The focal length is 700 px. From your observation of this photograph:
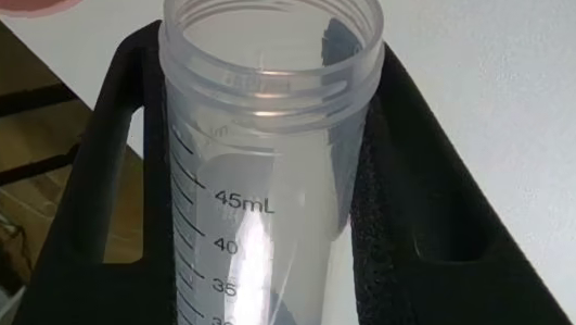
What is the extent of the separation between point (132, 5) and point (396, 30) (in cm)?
12.9

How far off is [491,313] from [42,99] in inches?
47.14

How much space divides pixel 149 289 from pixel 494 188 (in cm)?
24.0

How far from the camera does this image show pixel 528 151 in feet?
0.911

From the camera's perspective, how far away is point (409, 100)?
4.14 inches

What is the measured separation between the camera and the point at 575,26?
237 mm

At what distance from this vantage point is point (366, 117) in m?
0.106

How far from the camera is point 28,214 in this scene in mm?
2104

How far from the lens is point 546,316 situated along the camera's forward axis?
0.253ft

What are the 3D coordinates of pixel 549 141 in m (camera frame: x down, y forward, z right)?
(-0.009, 0.271, 0.094)

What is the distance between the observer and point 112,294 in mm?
75

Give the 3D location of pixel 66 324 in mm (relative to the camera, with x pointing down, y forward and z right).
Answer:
(16, 72, -23)

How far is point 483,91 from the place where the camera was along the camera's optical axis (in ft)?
0.881

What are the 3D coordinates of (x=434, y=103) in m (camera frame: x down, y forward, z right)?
(-0.024, 0.283, 0.056)

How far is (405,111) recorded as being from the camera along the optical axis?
0.342ft

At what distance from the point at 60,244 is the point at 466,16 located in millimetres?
202

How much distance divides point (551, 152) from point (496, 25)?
55 mm

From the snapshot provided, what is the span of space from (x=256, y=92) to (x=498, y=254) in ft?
0.118
